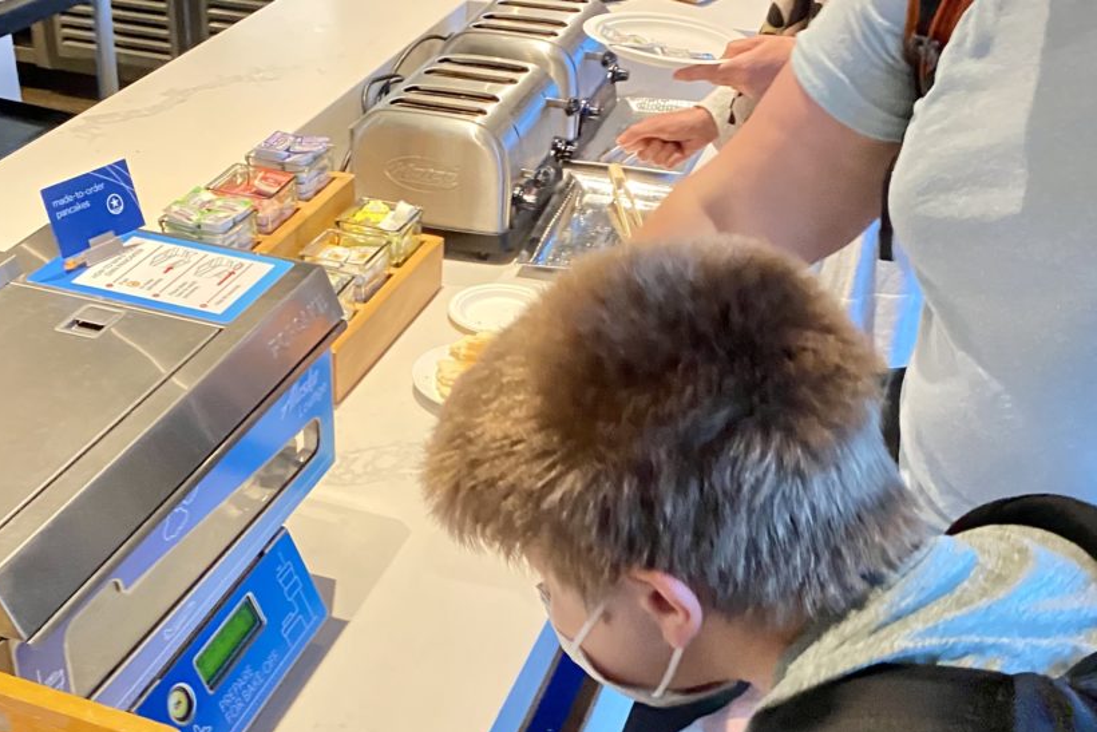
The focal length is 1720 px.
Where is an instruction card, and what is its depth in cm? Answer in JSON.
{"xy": [174, 279], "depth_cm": 146.2}
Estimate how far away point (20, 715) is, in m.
1.16
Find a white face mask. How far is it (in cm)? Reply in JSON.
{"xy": [628, 691], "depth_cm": 135.1}
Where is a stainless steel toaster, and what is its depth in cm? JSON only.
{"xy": [468, 147], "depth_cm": 218.5}
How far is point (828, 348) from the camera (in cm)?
116.1
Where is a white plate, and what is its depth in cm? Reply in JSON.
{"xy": [662, 39], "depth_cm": 256.6}
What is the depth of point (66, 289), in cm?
143.5
